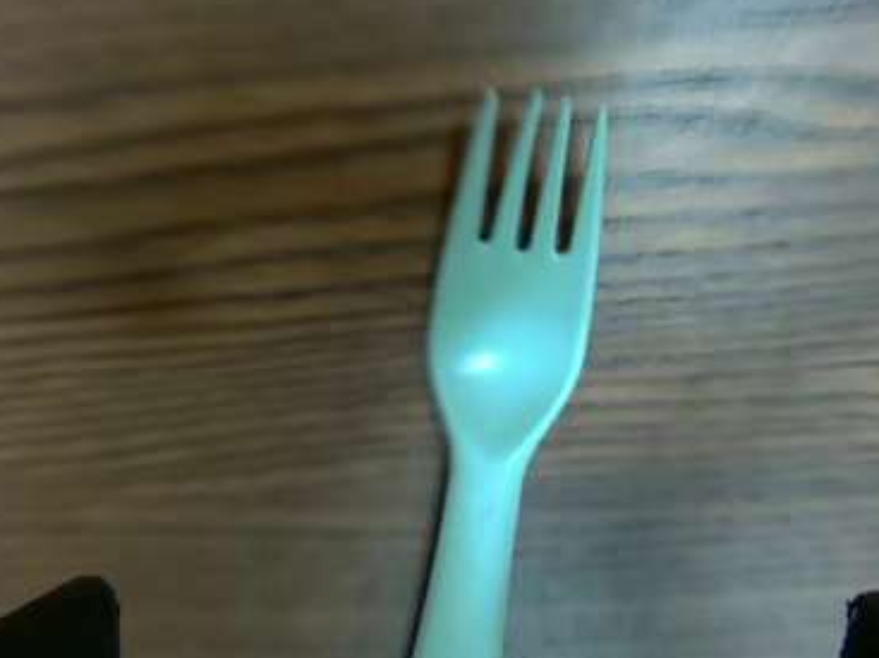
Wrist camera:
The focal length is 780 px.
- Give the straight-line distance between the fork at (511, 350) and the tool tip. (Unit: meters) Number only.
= 0.04
